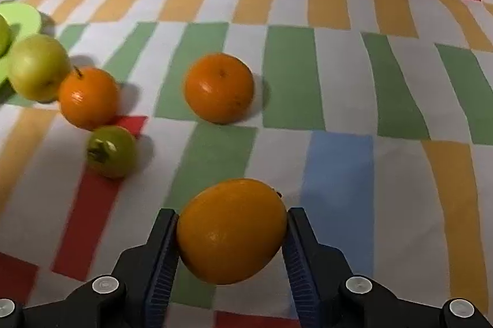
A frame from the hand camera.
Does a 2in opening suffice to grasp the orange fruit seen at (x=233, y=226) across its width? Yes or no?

Yes.

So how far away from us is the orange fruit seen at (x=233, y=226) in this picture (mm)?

It's roughly 100mm from the lens.

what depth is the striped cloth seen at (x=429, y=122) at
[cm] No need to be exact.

About 21cm from the camera.

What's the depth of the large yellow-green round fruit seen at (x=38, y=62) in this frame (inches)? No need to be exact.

About 8in from the camera.

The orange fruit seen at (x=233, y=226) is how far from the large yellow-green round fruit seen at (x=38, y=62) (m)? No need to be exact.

My estimate is 0.19m.

